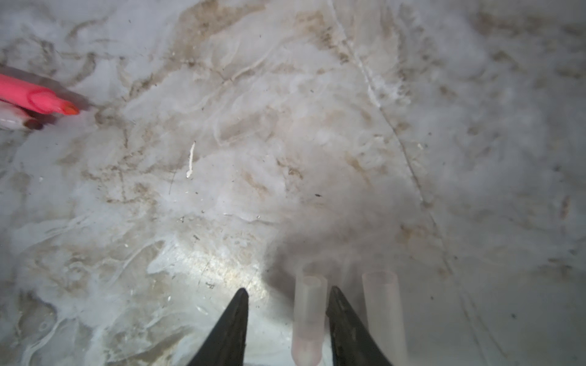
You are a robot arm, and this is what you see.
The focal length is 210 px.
Let me know the depth of point (194, 98). In centimetres, please. Leave out the unit.
Answer:
11.7
Tell me which of point (114, 236) and point (463, 120) is more distant from the lens.
Answer:
point (114, 236)
Guess how far point (384, 303) is from the lens. In centimetres, please. Leave out the unit.
Answer:
10.0
What distance is point (252, 63) from the camera at (centimetres)? Leave out the unit.
Answer:
11.1
Of the two, point (501, 217) and point (89, 191), which one is farther back?
Answer:
point (89, 191)
